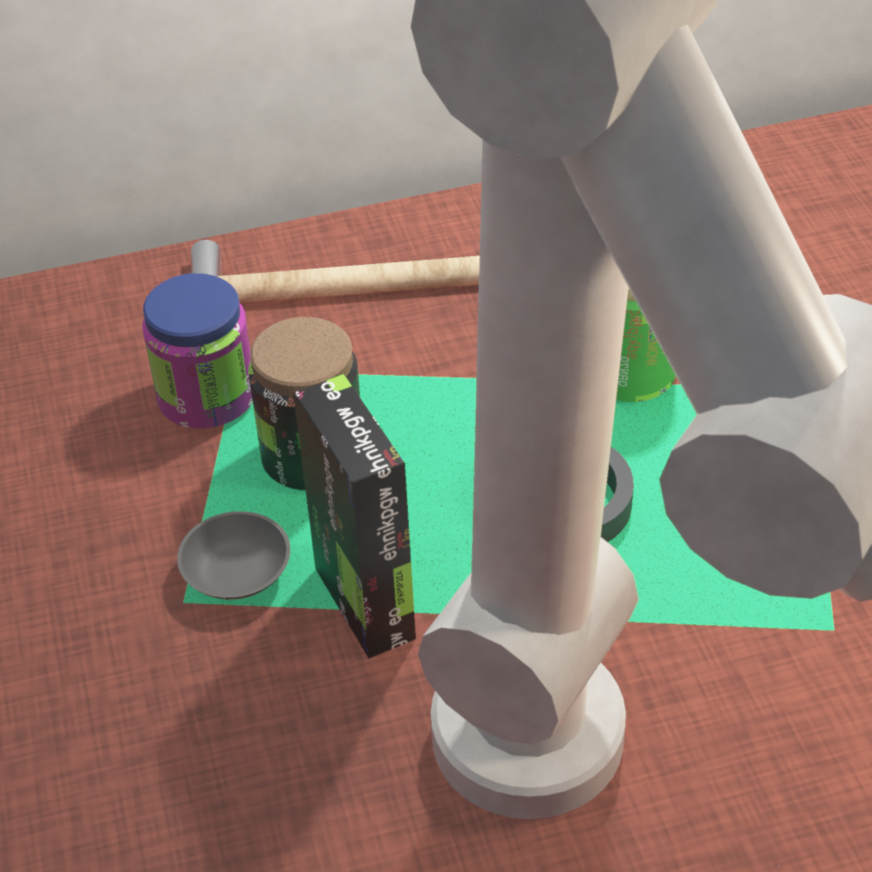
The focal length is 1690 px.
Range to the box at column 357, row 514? approx. 1.09 metres
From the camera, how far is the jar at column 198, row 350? approx. 1.31 metres
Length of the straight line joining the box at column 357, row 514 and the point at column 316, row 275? approx. 0.42 metres
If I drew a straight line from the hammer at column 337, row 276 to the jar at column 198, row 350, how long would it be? approx. 0.20 metres
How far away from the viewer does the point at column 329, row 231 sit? approx. 1.54 metres
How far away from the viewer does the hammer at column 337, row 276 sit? approx. 1.46 metres
